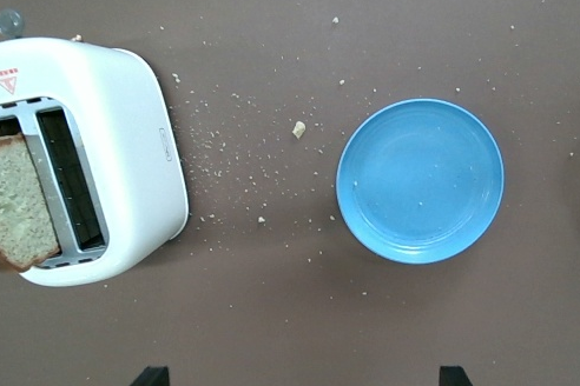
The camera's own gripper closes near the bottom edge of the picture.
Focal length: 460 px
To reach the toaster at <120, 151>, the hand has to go left.
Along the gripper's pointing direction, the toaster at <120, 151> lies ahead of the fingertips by 25.2 cm.
